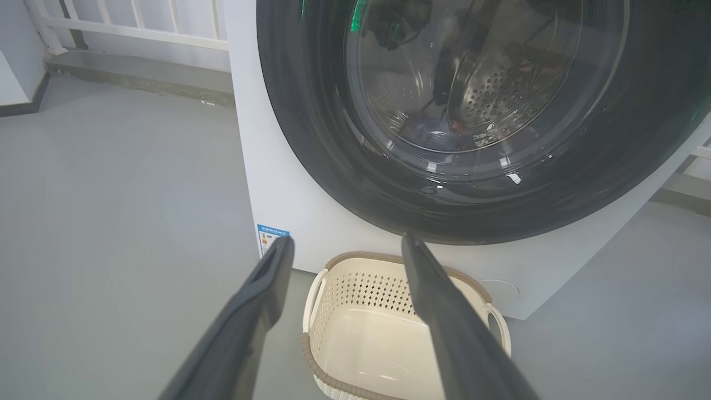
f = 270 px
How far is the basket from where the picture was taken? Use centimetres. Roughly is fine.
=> 51 cm
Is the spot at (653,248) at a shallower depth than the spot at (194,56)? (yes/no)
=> Yes
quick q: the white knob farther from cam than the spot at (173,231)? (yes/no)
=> Not in view
